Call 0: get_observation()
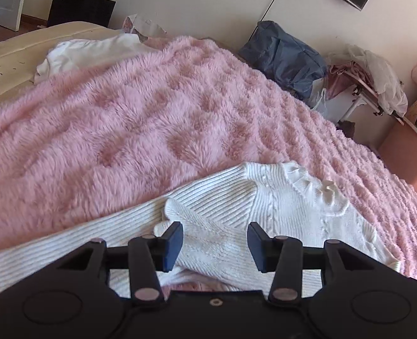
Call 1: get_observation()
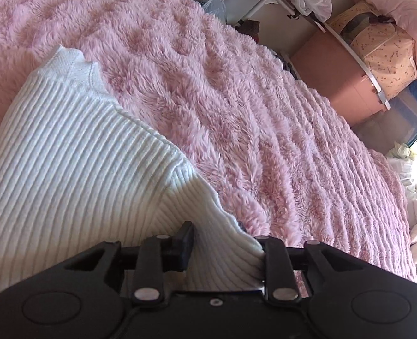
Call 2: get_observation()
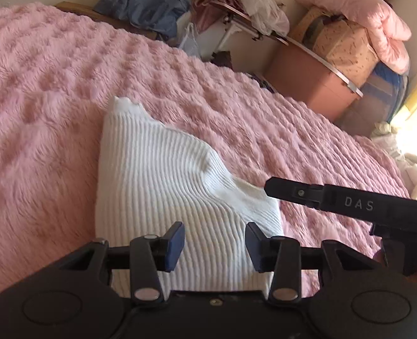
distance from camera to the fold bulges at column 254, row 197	12 in
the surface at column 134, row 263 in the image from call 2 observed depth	3 in
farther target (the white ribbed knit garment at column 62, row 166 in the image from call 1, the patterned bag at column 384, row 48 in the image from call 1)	the patterned bag
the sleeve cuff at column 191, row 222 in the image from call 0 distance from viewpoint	9 in
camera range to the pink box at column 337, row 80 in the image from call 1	42 in
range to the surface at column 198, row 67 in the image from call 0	19 in
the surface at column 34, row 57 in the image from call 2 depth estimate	12 in
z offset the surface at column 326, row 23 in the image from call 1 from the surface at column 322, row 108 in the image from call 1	15 in
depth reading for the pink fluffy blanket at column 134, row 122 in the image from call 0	12 in
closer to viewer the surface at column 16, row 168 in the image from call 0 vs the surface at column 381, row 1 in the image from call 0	the surface at column 16, row 168 in the image from call 0
